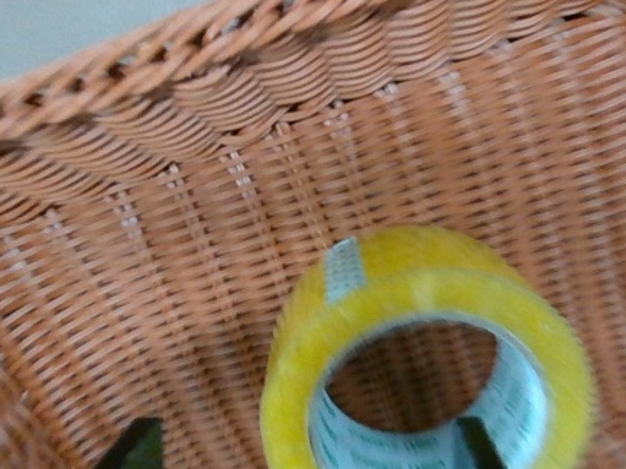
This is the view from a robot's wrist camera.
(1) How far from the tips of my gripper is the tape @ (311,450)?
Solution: 1.9 cm.
